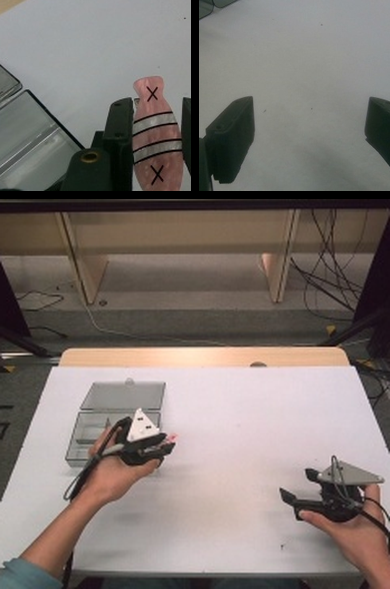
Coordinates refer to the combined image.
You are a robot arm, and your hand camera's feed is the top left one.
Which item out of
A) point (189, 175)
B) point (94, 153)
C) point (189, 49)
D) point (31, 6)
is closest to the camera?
point (94, 153)

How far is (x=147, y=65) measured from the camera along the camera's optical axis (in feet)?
0.753

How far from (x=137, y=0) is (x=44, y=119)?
0.188m

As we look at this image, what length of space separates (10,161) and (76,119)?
5.9 cm

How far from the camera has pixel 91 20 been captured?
0.290 meters

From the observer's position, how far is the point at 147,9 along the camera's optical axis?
0.924ft

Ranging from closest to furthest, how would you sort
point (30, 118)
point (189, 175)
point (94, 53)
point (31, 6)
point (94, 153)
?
point (94, 153), point (189, 175), point (30, 118), point (94, 53), point (31, 6)

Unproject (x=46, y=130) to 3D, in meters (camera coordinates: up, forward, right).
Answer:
(-0.029, 0.208, -0.039)

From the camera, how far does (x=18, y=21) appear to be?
12.51 inches

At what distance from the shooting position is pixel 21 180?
0.189 m

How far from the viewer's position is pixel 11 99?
0.180 m

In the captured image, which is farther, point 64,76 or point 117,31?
point 117,31

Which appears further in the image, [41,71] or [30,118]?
[41,71]

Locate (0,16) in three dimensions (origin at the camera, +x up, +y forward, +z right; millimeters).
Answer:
(100, 334, -118)

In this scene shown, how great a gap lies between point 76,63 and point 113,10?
90 millimetres

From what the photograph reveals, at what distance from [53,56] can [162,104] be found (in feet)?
0.630

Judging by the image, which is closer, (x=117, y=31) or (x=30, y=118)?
(x=30, y=118)

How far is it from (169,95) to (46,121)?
0.105 m

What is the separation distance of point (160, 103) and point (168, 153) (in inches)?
0.79

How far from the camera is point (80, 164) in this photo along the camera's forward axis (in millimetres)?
68

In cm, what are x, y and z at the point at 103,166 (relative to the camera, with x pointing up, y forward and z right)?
(-2.0, 6.6, 0.2)

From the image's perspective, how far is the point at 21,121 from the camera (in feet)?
0.679

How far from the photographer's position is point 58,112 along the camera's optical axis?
22.1 centimetres
